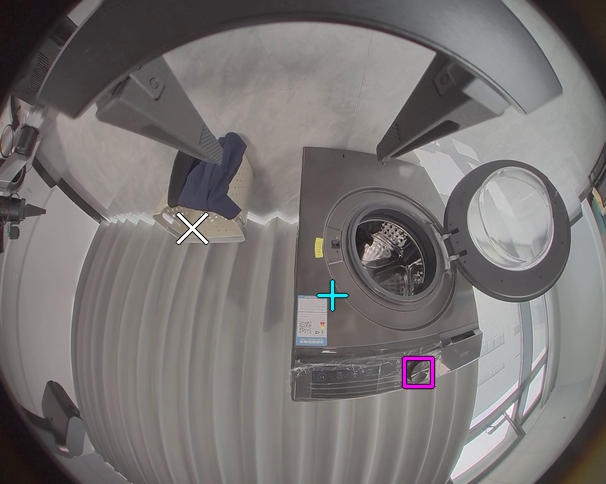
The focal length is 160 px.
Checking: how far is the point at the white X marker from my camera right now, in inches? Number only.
29.0

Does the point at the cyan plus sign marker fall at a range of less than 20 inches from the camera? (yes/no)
yes

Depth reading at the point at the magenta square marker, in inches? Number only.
10.5

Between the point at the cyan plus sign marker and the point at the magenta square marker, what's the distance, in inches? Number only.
11.3

